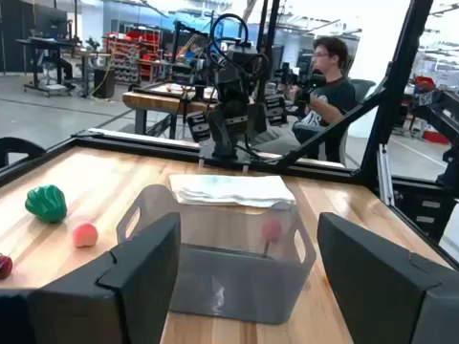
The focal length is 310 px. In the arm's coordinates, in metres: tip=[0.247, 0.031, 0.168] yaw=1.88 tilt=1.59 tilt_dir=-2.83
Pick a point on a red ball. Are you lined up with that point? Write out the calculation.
Red ball: at (1, 263)
Going straight down, the gripper lands: below the picture
Error right in the picture ≈ -0.225 m
Error up in the picture ≈ 0.174 m
Picture right, in the arm's axes = (cos(yaw), sin(yaw)) = (cos(1.88), sin(1.88)) = (-0.304, 0.953)
Picture up, in the arm's axes = (-sin(yaw), cos(yaw)) = (-0.953, -0.304)
Move = error right * picture right + error up * picture up = -0.225 * (-0.304, 0.953) + 0.174 * (-0.953, -0.304) = (-0.097, -0.267) m
Target = tip + move = (0.247, 0.031) + (-0.097, -0.267) = (0.150, -0.236) m
Distance to move = sqrt((-0.097)^2 + (-0.267)^2) = 0.284 m
Lined up (within 0.02 m)? 0.284 >= 0.02, so no
